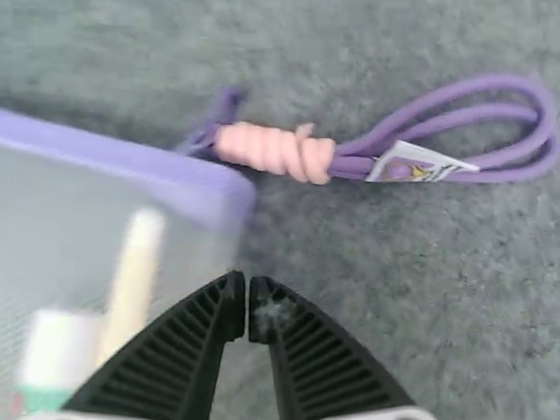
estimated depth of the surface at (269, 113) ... 17 centimetres.
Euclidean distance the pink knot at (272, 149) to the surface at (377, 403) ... 10 centimetres.
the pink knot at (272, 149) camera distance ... 16 centimetres.
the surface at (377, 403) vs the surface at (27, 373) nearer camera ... The surface at (377, 403).
